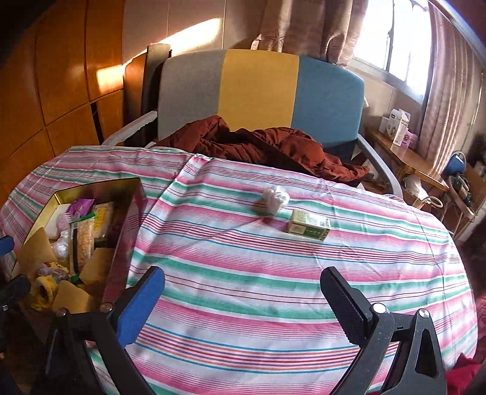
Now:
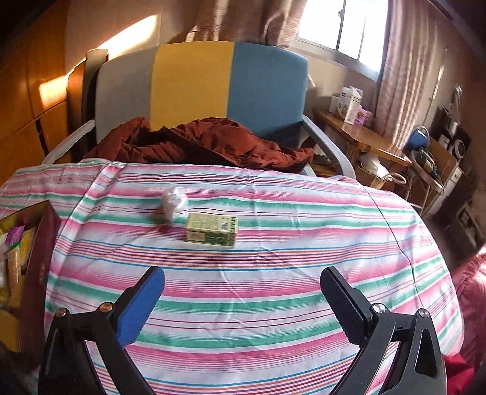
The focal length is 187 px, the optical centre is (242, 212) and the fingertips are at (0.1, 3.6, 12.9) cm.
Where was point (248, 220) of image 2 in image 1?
[331, 222]
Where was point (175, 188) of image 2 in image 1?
[276, 187]
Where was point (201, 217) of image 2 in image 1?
[303, 213]
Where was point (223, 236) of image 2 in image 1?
[319, 231]
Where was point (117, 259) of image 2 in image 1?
[224, 242]
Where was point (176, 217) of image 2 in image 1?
[278, 212]
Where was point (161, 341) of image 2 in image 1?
[270, 314]
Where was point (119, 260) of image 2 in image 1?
[226, 243]
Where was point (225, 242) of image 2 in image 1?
[318, 237]
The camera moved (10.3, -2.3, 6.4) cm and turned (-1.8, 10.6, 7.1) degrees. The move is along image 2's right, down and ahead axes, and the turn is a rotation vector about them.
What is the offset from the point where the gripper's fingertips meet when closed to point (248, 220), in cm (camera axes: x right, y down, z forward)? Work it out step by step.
Same point in image 1: (331, 222)
Lens distortion: too large to triangulate
Depth by eye ≈ 30.8 cm
Right of the camera = (x − centre x) × depth ÷ focal length = (248 − 242) × 30.8 ÷ 187 = 1.0 cm
Down from the camera = (y − centre y) × depth ÷ focal length = (220 − 212) × 30.8 ÷ 187 = 1.3 cm
From the fingertips = (right, down, depth) − fingertips = (1.0, 1.3, 30.8) − (0.1, 3.6, 12.9) = (0.9, -2.3, 17.9) cm
Between the fingers? no
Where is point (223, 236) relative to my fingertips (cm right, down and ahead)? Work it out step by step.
Same point in image 1: (319, 231)
Lens distortion: too large to triangulate
Depth by eye ≈ 25.5 cm
Right of the camera = (x − centre x) × depth ÷ focal length = (223 − 242) × 25.5 ÷ 187 = -2.6 cm
Down from the camera = (y − centre y) × depth ÷ focal length = (236 − 212) × 25.5 ÷ 187 = 3.3 cm
From the fingertips = (right, down, depth) − fingertips = (-2.6, 3.3, 25.5) − (0.1, 3.6, 12.9) = (-2.7, -0.3, 12.6) cm
Between the fingers? no
